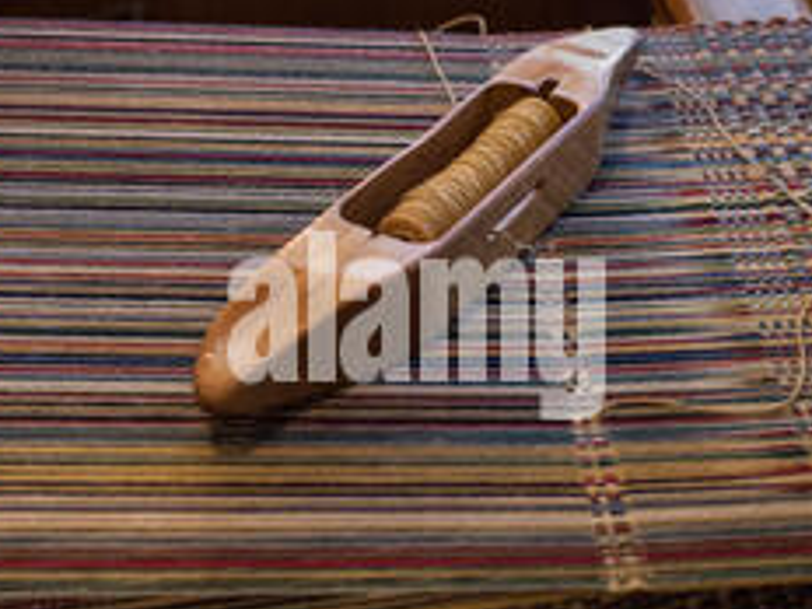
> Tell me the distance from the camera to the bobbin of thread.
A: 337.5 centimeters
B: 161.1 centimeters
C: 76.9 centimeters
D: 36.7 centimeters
C: 76.9 centimeters
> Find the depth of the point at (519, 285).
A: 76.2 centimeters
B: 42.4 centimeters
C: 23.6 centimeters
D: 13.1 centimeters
A: 76.2 centimeters
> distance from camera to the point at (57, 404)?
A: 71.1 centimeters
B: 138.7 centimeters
A: 71.1 centimeters
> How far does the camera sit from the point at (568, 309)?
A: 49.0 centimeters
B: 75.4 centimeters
B: 75.4 centimeters
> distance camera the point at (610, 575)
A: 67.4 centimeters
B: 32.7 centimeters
A: 67.4 centimeters
